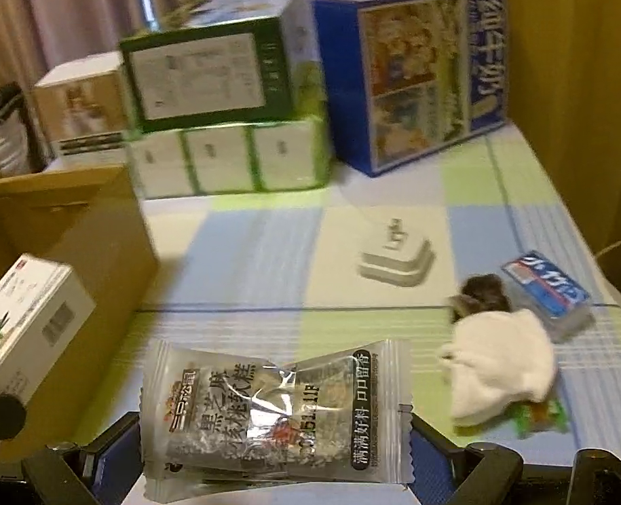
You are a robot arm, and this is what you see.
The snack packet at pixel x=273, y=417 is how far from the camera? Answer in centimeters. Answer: ~12.6 centimeters
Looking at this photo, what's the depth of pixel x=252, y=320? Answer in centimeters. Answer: ~46.9 centimeters
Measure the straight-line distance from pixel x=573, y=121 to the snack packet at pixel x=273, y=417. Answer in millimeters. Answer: ~862 millimeters
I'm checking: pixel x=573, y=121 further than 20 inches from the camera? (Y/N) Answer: Y
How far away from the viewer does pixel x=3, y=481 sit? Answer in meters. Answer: ~0.071 meters
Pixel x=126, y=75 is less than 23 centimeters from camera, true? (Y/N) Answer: N
